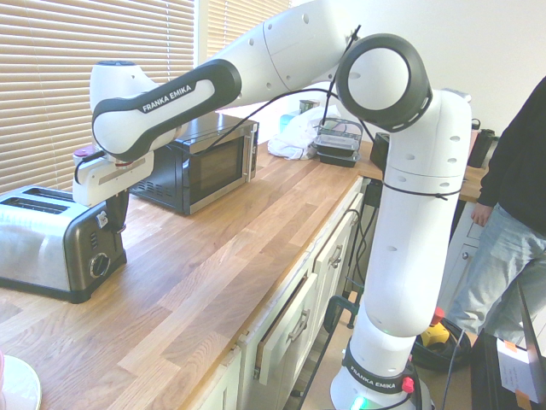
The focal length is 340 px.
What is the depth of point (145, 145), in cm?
52.2
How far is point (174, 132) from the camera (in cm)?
60.3
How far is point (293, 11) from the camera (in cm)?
45.5
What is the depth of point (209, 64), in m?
0.465
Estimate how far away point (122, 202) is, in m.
0.736
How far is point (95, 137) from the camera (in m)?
0.521
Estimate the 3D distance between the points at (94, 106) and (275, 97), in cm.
33.0
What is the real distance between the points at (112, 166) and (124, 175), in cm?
4.9
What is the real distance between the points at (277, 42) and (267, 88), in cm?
6.4
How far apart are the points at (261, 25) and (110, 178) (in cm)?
41.1
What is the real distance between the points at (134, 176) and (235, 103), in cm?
35.2
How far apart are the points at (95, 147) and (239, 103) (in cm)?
31.8
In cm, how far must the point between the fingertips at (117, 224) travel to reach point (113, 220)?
1.9
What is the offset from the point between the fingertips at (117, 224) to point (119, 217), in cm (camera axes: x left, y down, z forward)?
-1.4, -1.6, -2.3
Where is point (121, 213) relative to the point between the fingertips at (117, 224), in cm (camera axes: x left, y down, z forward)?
-1.7, -2.6, -1.6
